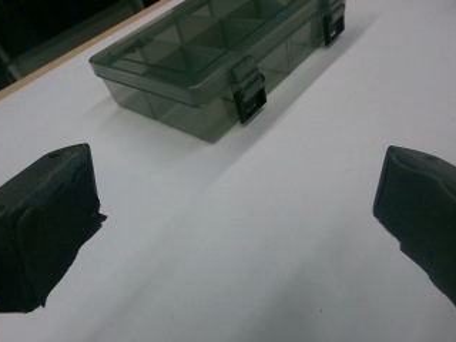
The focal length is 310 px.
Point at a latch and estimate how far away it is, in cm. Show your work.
Pixel: (245, 76)
Opposite edges: (243, 60), (254, 116)
Size in the image = √((254 - 243)² + (116 - 60)²) = 57 px
True size ≈ 4.0 cm
Distance from the camera = focal length × true size / size in the image = 310 × 4.0 / 57 = 21.8 cm
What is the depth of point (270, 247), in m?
0.151
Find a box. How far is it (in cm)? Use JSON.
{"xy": [258, 37], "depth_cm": 21.0}
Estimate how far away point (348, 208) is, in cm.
15.5
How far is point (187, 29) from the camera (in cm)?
29.2
